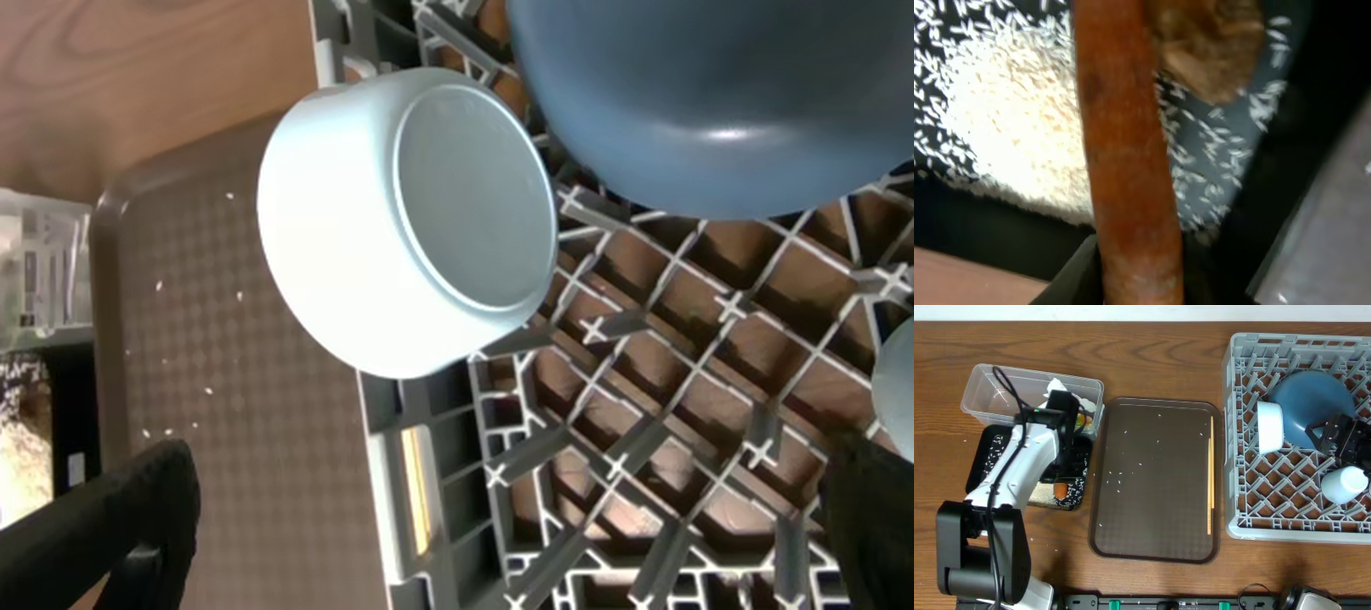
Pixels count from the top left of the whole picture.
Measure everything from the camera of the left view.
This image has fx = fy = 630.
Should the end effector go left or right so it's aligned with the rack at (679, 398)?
Right.
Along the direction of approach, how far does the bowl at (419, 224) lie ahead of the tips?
Around 0.10 meters.
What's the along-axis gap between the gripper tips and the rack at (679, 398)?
Around 0.19 meters.
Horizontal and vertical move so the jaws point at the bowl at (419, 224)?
Left by 0.03 meters, up by 0.00 meters.
